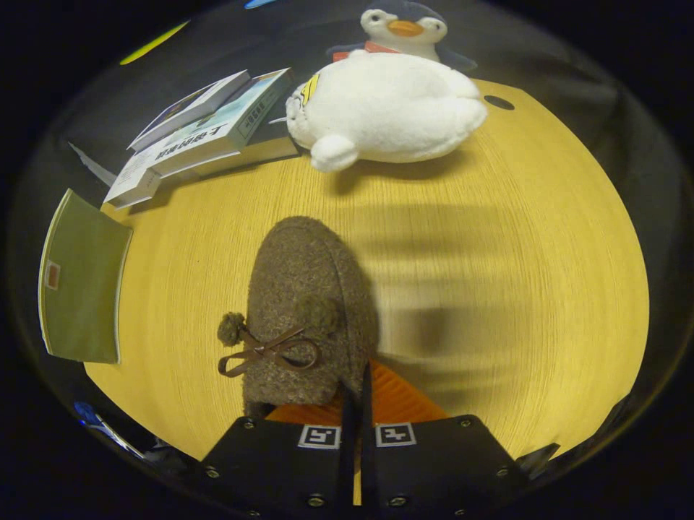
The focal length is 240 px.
- Can you tell if pixel <490, 353> is closer to the camera than pixel <529, 188>?
- yes
- Next, the distance between pixel <231, 297> and pixel <230, 401>. Answer in a sentence.
- In the real scene, pixel <231, 297> and pixel <230, 401> are separated by 118 millimeters, point to point.
- Looking at this photo, what's the depth of pixel <231, 297>? Answer in a sentence.
- Seen from the camera, pixel <231, 297> lies at a depth of 205 millimeters.
- How far away does pixel <416, 310> sit from the point where this was shot? Answer in a sentence.
- Looking through the camera, pixel <416, 310> is about 168 millimeters away.
- which one closer to camera, pixel <403, 199> or pixel <501, 332>? Answer in a sentence.
- In this photo, of pixel <403, 199> and pixel <501, 332>, the one closer to the camera is pixel <501, 332>.
